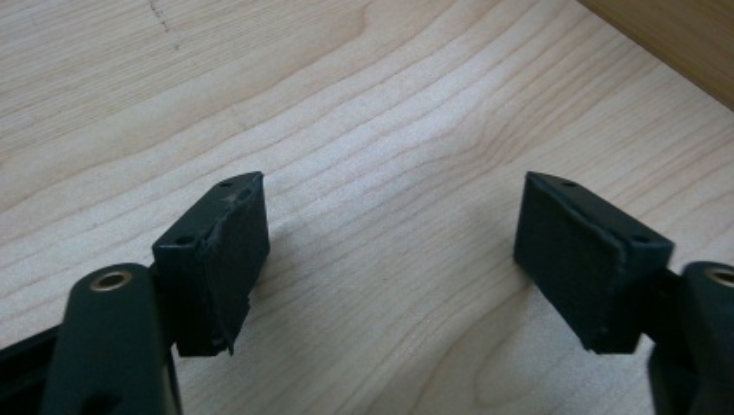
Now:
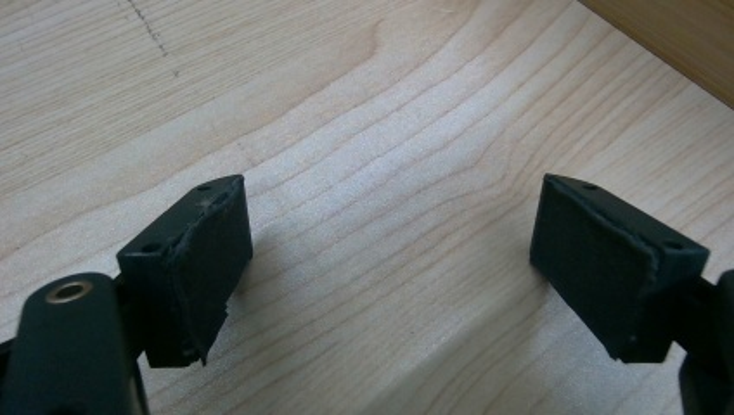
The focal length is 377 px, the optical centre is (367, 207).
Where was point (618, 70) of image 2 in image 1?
[593, 50]
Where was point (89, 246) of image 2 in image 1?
[90, 197]
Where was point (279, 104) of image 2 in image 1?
[271, 76]
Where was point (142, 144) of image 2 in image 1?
[143, 109]
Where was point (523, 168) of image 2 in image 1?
[497, 136]
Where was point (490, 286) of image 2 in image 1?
[461, 240]
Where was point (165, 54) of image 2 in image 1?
[167, 30]
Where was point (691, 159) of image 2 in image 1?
[657, 131]
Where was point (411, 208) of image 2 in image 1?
[390, 169]
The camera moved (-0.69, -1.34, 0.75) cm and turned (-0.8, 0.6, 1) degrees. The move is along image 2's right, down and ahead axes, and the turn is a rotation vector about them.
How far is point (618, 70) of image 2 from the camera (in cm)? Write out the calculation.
Same point in image 1: (593, 50)
Lens distortion: small
With the camera's turn undone = (593, 50) rotated by (0.8, -0.6, -1) degrees = (586, 41)
Disparity in x = 586 − 618 = -32 px
Pixels from centre = 586 − 367 = 219 px
Depth = (focal length × move right − pixels from centre × move ahead) / disparity = (377 × (-0.69) − 219 × 0.75) / (-32) = (-260.13 − 164.25) / (-32) = -424.38 / (-32) = 13.3 cm
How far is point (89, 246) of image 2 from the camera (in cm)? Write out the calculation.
Same point in image 1: (90, 197)
Lens distortion: small
With the camera's turn undone = (90, 197) rotated by (0.8, -0.6, -1) degrees = (84, 197)
Disparity in y = 197 − 246 = -49 px
Pixels from centre = 197 − 207 = -10 px
Depth = (focal length × move down − pixels from centre × move ahead) / disparity = (377 × (-1.34) − (-10) × 0.75) / (-49) = (-505.18 − (-7.5)) / (-49) = -497.68 / (-49) = 10.2 cm
